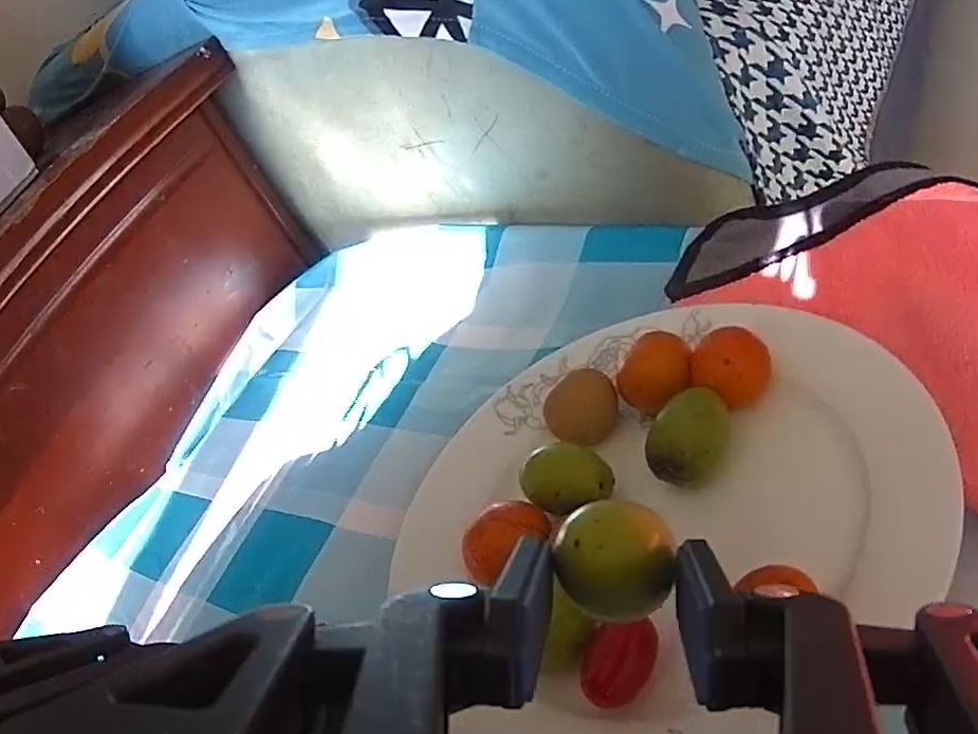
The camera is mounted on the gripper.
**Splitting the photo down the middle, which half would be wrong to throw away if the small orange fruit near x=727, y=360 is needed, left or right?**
right

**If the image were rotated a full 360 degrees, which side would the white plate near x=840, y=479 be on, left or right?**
right

